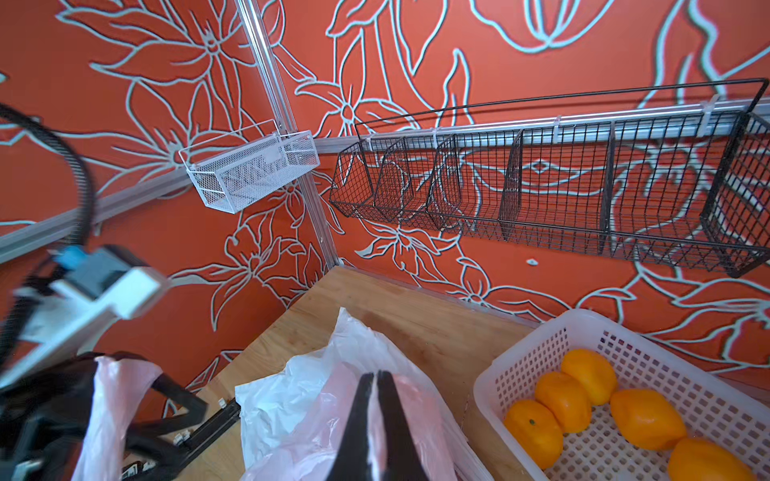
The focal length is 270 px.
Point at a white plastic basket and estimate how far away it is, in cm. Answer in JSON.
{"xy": [236, 177], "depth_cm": 54.5}
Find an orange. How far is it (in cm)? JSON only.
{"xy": [530, 423], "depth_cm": 39.1}
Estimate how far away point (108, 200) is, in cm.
49.2
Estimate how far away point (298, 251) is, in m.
0.887
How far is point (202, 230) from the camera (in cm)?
65.1
